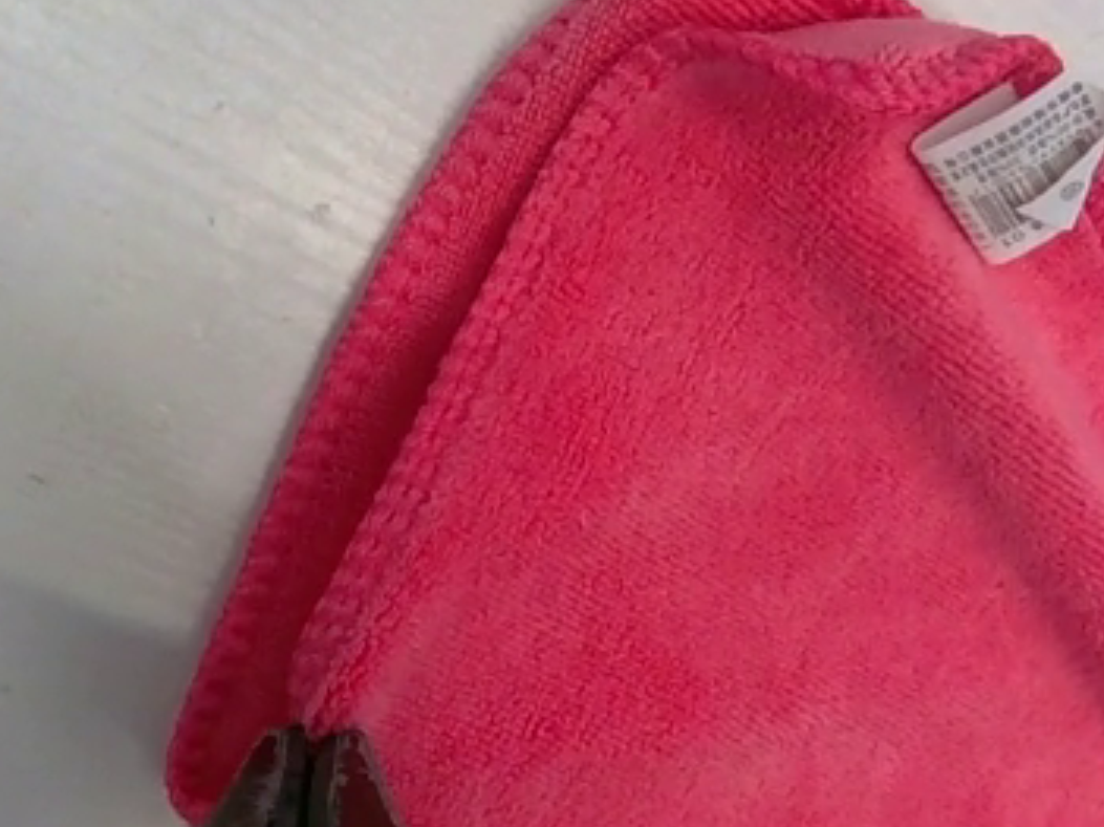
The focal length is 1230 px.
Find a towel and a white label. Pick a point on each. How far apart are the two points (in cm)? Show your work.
Towel: pixel (872, 570), depth ≈ 17.4 cm
White label: pixel (1014, 161), depth ≈ 15.0 cm
Gap in the image plane ≈ 5.1 cm
Depth gap = 17.4 - 15.0 = 2.4 cm
Total distance = √(gap in the image plane² + depth gap²) = √(5.1² + 2.4²) = 5.6 cm
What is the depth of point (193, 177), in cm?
14.2
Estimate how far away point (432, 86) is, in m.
0.147
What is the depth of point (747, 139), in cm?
15.2
